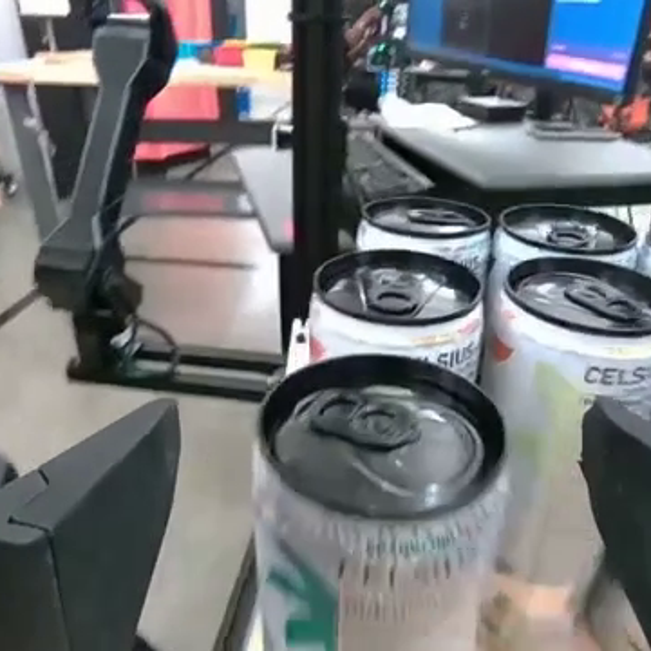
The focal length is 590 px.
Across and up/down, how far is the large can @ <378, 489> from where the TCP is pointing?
0.001 metres to the left; 0.012 metres down.
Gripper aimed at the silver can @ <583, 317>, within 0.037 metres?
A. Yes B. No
B. No
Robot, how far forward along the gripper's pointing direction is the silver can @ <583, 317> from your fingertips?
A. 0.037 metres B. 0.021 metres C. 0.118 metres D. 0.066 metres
D. 0.066 metres
